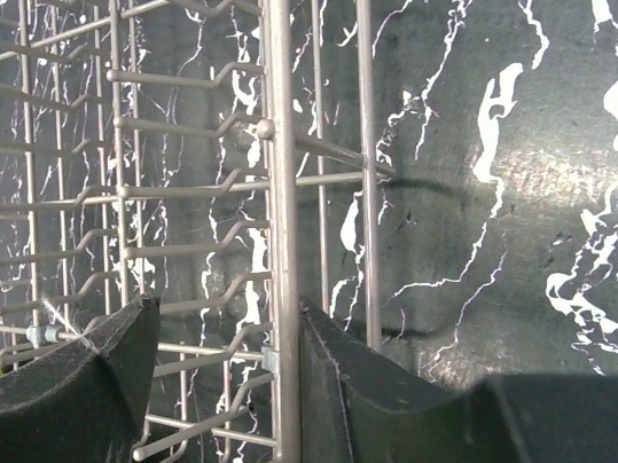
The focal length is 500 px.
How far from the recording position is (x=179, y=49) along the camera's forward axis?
1.059 ft

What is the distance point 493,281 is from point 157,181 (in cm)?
21.9

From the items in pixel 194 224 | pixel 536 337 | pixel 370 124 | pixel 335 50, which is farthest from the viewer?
pixel 194 224

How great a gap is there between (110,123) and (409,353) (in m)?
0.263

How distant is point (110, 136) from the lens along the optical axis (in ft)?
1.165

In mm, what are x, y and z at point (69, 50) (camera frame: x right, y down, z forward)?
(-190, -144, 375)

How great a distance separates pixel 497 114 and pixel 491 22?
0.041 m

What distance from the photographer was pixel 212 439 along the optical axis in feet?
1.039

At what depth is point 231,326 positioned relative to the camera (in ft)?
1.010

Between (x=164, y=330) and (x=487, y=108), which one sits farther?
(x=164, y=330)

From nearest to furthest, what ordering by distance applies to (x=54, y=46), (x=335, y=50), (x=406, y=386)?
(x=406, y=386)
(x=335, y=50)
(x=54, y=46)

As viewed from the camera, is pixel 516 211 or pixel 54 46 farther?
pixel 54 46

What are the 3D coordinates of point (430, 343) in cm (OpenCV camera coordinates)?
(5.9, 5.5, 25.1)

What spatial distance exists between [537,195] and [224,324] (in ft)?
0.615

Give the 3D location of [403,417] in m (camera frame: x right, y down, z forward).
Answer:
(0.008, 0.015, 0.042)

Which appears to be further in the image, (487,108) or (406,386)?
(487,108)

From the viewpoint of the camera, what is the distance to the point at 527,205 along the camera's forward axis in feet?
0.755

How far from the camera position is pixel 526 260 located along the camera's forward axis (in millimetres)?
231

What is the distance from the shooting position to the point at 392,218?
258 mm

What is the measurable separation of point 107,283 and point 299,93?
20.3 centimetres

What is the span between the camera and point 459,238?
0.244m

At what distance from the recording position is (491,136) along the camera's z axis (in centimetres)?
23.7
